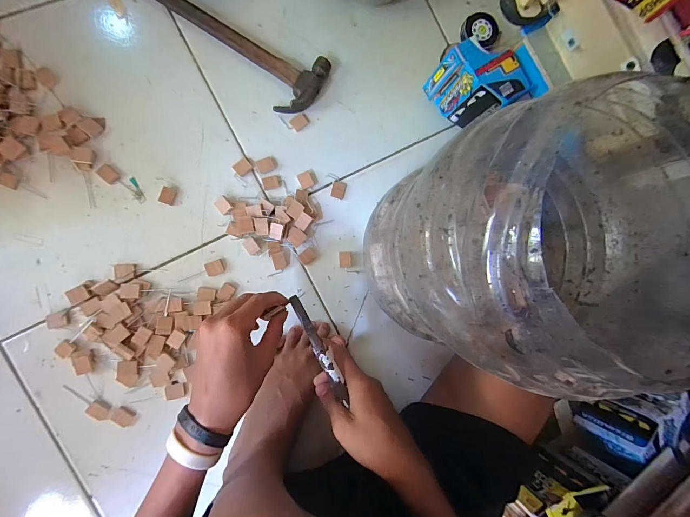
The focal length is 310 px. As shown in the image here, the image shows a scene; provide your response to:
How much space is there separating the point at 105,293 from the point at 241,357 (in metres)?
0.268

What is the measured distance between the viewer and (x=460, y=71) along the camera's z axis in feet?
1.417

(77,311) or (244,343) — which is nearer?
(244,343)

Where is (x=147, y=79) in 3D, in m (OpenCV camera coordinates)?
(-0.288, -0.262, 0.458)

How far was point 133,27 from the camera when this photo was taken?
0.456 meters

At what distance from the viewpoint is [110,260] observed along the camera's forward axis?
17.41 inches

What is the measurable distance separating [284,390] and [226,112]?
1.357ft

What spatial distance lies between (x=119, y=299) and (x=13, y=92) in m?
0.310

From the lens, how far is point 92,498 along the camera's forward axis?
0.420m

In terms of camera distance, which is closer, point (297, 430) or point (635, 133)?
point (635, 133)

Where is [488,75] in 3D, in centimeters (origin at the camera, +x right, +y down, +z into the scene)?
(19.3, -24.5, 42.0)

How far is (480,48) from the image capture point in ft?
1.402

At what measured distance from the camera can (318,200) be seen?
490 mm

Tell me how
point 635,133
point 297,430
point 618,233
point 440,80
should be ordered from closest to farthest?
1. point 635,133
2. point 618,233
3. point 297,430
4. point 440,80

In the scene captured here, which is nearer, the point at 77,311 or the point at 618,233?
the point at 618,233

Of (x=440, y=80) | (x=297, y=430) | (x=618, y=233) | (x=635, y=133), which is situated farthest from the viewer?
(x=440, y=80)

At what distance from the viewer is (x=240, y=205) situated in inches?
18.24

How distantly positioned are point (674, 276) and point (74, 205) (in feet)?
2.275

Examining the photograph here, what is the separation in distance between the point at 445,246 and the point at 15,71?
1.993 ft

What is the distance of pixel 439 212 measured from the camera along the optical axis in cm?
22.6

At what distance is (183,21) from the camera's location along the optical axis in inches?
18.36

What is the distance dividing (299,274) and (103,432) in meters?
0.341

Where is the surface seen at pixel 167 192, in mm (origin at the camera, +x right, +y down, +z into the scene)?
(-255, -95, 451)
